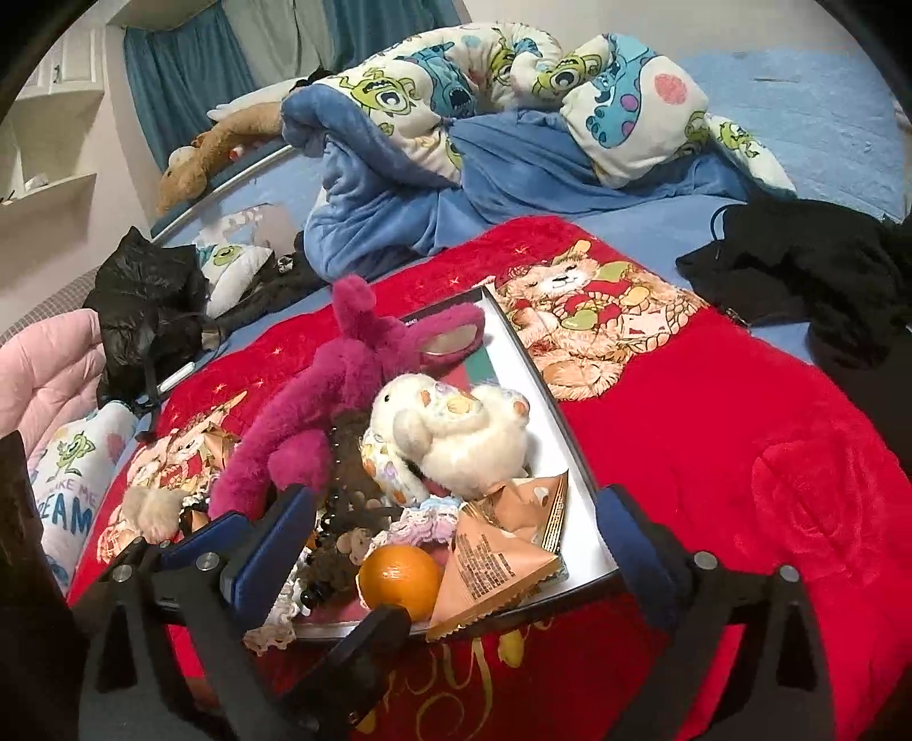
Using screen coordinates where y increases downward, is the dy needed to move a cursor from the white plush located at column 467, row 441 to the snack packet located at column 492, row 567 positive or negative?
Positive
If you convert top-origin pixel y to y-up coordinates using y' = height - y, which has the larger y', the white plush or the orange located at column 397, row 574?
The white plush
